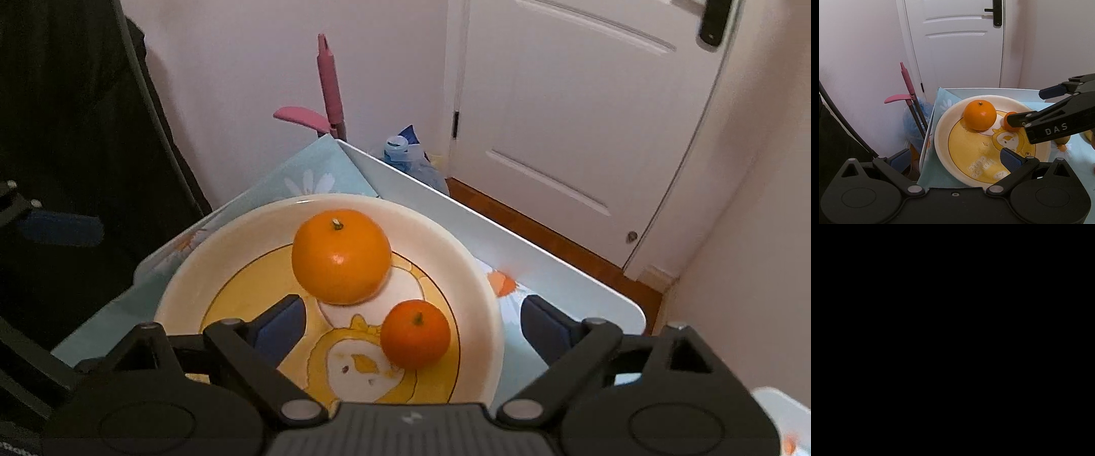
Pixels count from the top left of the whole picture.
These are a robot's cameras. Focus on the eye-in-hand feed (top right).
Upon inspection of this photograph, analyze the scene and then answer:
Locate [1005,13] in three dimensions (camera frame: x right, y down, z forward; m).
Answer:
(0.374, -0.759, 0.811)

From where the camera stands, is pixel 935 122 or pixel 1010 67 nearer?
pixel 935 122

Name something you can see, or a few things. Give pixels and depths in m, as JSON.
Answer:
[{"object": "plate", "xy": [942, 131], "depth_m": 0.238}, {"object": "cloth-covered table", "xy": [939, 173], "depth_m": 0.197}, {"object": "large orange", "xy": [979, 115], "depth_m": 0.231}, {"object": "white door", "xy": [957, 46], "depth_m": 1.046}]

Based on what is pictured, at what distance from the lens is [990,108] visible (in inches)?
9.41

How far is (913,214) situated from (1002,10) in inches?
46.27

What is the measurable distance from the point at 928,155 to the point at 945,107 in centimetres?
11.2

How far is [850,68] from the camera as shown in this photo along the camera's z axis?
48.2 cm

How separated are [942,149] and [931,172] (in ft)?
0.135

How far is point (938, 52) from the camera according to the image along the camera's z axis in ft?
3.586

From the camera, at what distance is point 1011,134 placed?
24.7 cm

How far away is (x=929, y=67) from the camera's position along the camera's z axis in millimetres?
1192

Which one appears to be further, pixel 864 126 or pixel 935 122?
pixel 864 126

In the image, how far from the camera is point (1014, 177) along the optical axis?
0.212 ft

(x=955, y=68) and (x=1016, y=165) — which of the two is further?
(x=955, y=68)

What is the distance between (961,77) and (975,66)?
6.59 inches

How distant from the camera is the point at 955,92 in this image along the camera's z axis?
12.42 inches

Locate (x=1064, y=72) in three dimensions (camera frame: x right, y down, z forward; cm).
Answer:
(53.8, -20.7, 51.9)

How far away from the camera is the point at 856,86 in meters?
0.543
